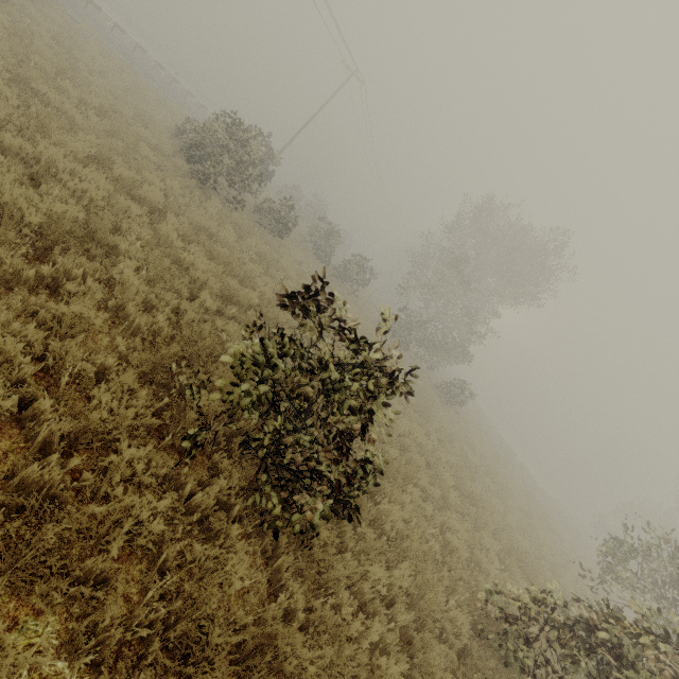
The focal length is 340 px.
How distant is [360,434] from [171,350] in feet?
9.07

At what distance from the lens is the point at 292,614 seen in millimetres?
3838

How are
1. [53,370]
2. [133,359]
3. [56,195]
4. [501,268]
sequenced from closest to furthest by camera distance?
[53,370], [133,359], [56,195], [501,268]

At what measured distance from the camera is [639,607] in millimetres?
5199

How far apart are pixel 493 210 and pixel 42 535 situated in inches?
1155

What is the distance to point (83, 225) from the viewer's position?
5836 millimetres

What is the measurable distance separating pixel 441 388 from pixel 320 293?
889 inches

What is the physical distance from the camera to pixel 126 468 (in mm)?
3510

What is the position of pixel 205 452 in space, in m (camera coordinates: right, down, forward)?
(-1.84, 1.55, 4.66)

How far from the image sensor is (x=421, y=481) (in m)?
9.17

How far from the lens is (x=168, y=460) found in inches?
147

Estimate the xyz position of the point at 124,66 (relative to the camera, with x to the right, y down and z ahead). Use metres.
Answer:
(-11.61, -14.76, 18.34)

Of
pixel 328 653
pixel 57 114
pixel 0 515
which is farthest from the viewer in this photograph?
pixel 57 114

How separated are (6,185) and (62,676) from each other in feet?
17.7

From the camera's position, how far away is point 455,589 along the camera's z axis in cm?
641

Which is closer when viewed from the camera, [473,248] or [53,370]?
[53,370]

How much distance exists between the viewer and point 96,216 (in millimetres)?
6527

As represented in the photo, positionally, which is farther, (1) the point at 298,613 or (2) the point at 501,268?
(2) the point at 501,268

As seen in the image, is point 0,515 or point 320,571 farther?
point 320,571

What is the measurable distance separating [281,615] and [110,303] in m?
4.67

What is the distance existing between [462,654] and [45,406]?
24.2 feet

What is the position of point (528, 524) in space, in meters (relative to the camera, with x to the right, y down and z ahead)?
(9.06, 8.86, 16.25)

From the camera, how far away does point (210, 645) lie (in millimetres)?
2709
